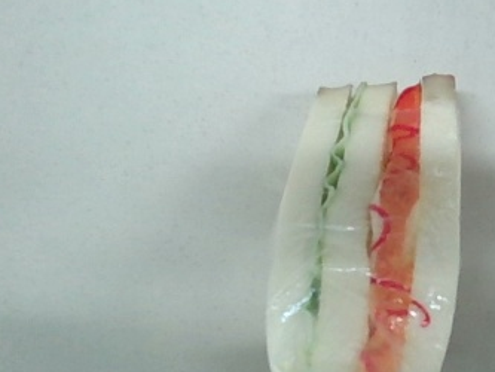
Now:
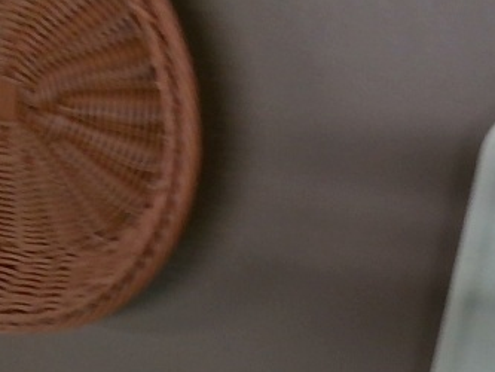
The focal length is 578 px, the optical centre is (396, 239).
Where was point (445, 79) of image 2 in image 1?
out of view
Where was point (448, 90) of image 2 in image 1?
out of view
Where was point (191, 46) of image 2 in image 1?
out of view
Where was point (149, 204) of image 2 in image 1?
out of view
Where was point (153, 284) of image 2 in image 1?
out of view
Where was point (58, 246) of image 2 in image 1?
out of view
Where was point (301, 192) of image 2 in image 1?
out of view
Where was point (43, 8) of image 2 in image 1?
out of view
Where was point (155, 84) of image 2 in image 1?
out of view
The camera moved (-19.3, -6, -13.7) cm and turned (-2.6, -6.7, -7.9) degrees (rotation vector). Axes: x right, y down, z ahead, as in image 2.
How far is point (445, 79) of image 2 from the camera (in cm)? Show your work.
Same point in image 1: out of view, so can't triangulate
Estimated depth ≈ 34.6 cm
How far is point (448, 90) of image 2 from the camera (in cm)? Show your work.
Same point in image 1: out of view, so can't triangulate
Estimated depth ≈ 34.7 cm
